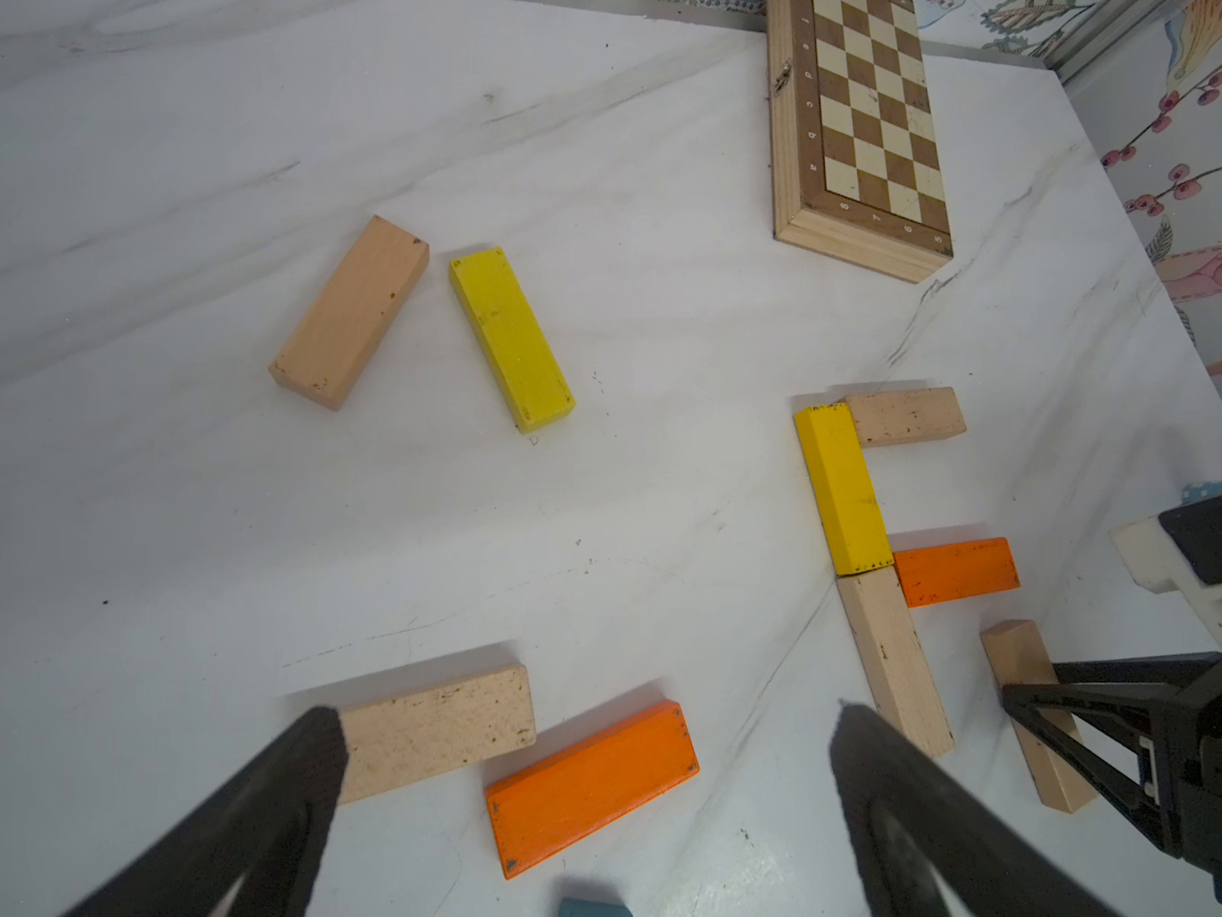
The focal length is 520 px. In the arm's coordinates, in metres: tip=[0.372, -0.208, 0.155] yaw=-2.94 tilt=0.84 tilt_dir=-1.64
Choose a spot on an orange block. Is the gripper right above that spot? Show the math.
Orange block: at (625, 766)
Going straight down, the gripper lands at: (502, 681)
Error right in the picture ≈ 0.054 m
Error up in the picture ≈ -0.032 m
Picture right, in the arm's axes = (cos(yaw), sin(yaw)) = (cos(-2.94), sin(-2.94)) = (-0.980, -0.200)
Picture up, in the arm's axes = (-sin(yaw), cos(yaw)) = (0.200, -0.980)
Move = error right · picture right + error up · picture up = 0.054 · (-0.980, -0.200) + (-0.032) · (0.200, -0.980) = (-0.059, 0.021) m
New position = tip + move = (0.372, -0.208) + (-0.059, 0.021) = (0.313, -0.187) m
Distance to move = √((-0.059)² + 0.021²) = 0.063 m
Lined up (within 0.02 m)? 0.063 ≥ 0.02, so no
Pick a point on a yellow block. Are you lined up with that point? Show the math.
Yellow block: at (509, 332)
Going straight down, the gripper lands at: (502, 681)
Error right in the picture ≈ -0.005 m
Error up in the picture ≈ 0.149 m
Picture right, in the arm's axes = (cos(yaw), sin(yaw)) = (cos(-2.94), sin(-2.94)) = (-0.980, -0.200)
Picture up, in the arm's axes = (-sin(yaw), cos(yaw)) = (0.200, -0.980)
Move = error right · picture right + error up · picture up = -0.005 · (-0.980, -0.200) + 0.149 · (0.200, -0.980) = (0.035, -0.145) m
New position = tip + move = (0.372, -0.208) + (0.035, -0.145) = (0.407, -0.353) m
Distance to move = √(0.035² + (-0.145)²) = 0.149 m
Lined up (within 0.02 m)? 0.149 ≥ 0.02, so no
